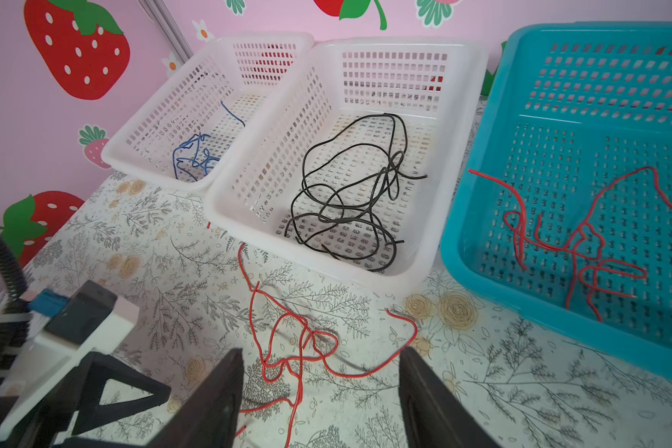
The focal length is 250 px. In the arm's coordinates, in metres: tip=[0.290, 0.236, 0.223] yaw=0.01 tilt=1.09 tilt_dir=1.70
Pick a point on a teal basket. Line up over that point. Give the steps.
Teal basket: at (549, 323)
Going straight down, the gripper lands at: (366, 393)
Gap right in the picture ~ 0.134 m
Gap up in the picture ~ 0.033 m
Picture right, in the arm's axes = (cos(yaw), sin(yaw)) = (cos(0.01), sin(0.01)) = (1.000, 0.010)
Picture up, in the arm's axes = (-sin(yaw), cos(yaw)) = (-0.010, 1.000)
Move = gap right * picture right + gap up * picture up = 0.134 * (1.000, 0.010) + 0.033 * (-0.010, 1.000) = (0.134, 0.034) m
Goal = tip + move = (0.290, 0.236) + (0.134, 0.034) = (0.424, 0.270) m
Length of the move = sqrt(0.134**2 + 0.034**2) = 0.138 m
Lined up before the move (within 0.02 m)? 0.138 >= 0.02, so no
